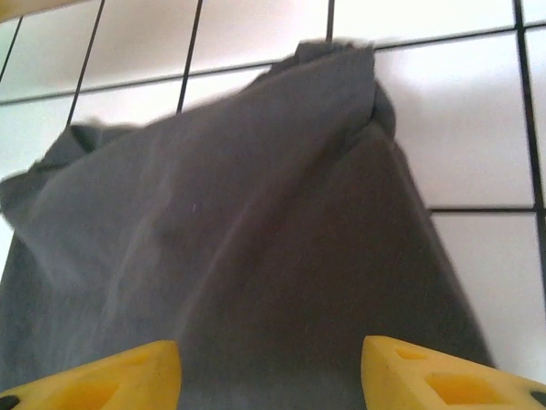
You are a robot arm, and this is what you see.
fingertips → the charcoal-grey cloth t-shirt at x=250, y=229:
79mm
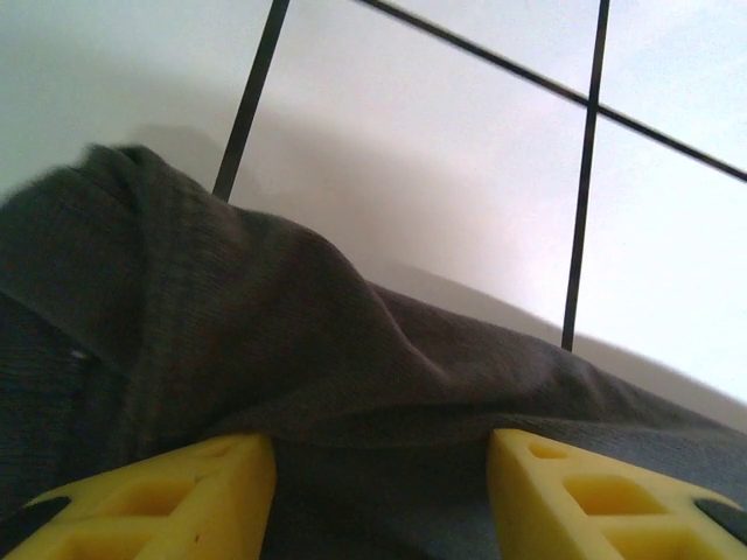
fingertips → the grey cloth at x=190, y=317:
45mm
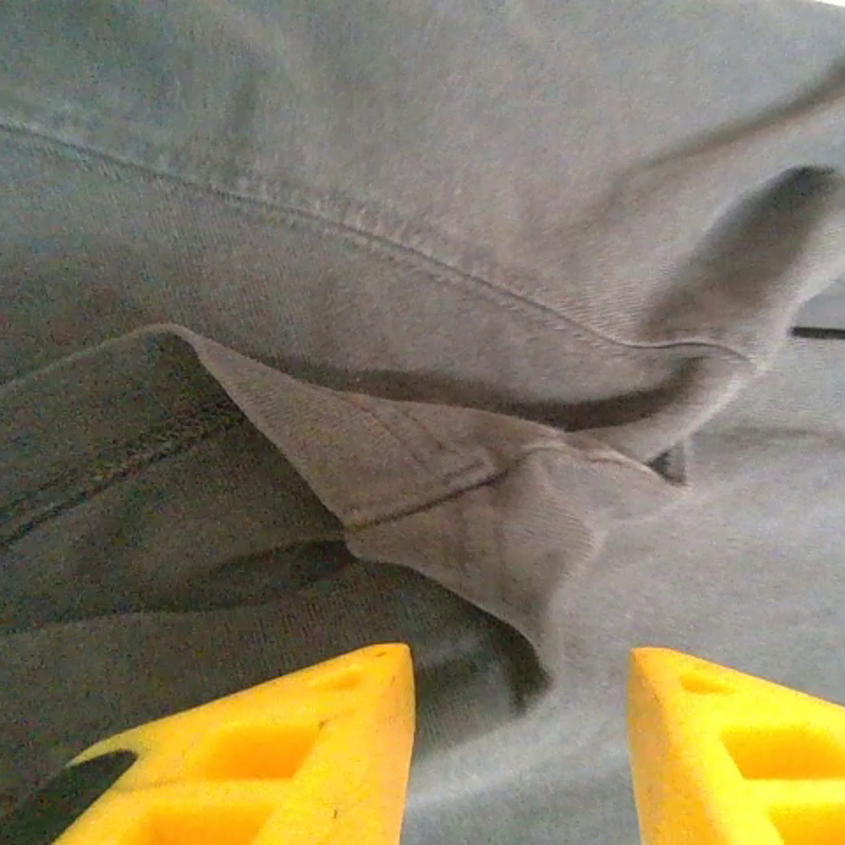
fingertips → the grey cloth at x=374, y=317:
74mm
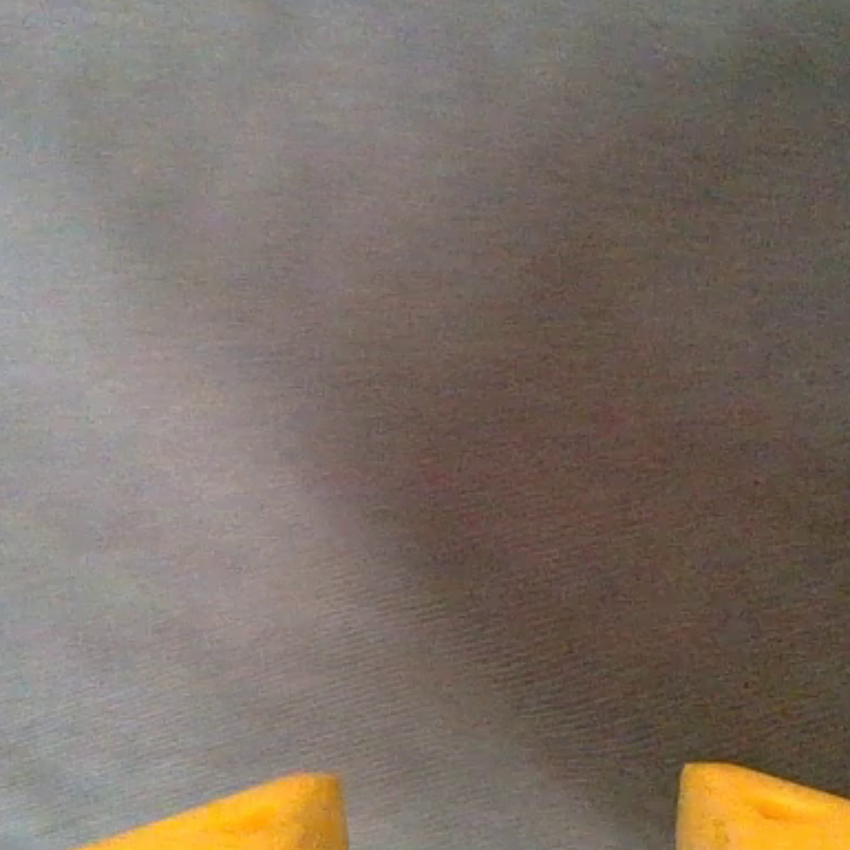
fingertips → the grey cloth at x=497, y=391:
52mm
